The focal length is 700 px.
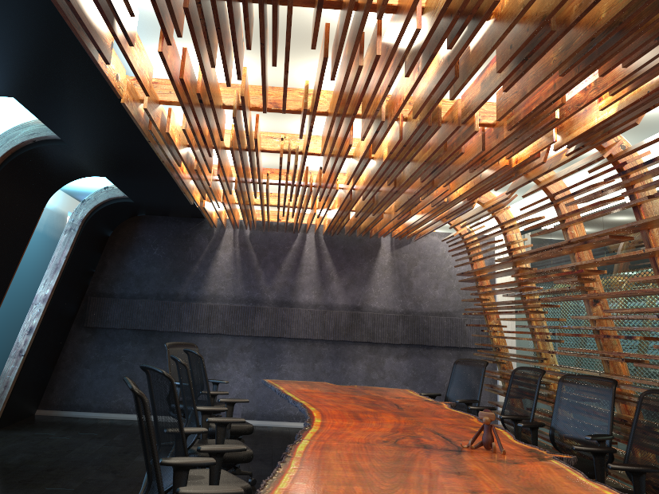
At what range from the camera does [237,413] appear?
11.2 metres

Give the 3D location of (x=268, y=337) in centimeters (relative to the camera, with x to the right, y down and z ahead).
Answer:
(-96, 138, 1133)

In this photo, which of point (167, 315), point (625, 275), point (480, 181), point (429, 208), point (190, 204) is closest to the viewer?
point (480, 181)

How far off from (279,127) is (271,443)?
4.39m

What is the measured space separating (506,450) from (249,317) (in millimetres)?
6950

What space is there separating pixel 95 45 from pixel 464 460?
3151 mm

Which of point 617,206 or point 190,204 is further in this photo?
point 190,204

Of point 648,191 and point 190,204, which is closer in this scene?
point 648,191

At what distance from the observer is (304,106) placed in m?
4.61

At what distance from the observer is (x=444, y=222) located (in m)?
9.53

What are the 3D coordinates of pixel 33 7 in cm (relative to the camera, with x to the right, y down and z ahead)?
(-156, -124, 348)

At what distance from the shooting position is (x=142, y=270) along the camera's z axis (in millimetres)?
11266

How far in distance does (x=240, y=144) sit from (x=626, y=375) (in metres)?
3.84

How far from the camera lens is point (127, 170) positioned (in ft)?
24.9

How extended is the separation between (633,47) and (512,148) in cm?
203

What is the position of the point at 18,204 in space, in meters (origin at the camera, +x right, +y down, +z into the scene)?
(-3.24, -0.44, 7.26)

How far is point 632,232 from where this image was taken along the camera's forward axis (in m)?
5.55

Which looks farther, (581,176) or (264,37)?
(581,176)

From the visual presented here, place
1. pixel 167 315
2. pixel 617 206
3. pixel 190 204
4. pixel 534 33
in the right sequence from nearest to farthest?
1. pixel 534 33
2. pixel 617 206
3. pixel 190 204
4. pixel 167 315

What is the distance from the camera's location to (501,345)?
941 cm

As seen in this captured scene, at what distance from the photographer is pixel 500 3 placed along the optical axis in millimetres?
3295

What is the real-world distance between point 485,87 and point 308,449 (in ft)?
7.89

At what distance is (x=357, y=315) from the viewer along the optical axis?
11452mm
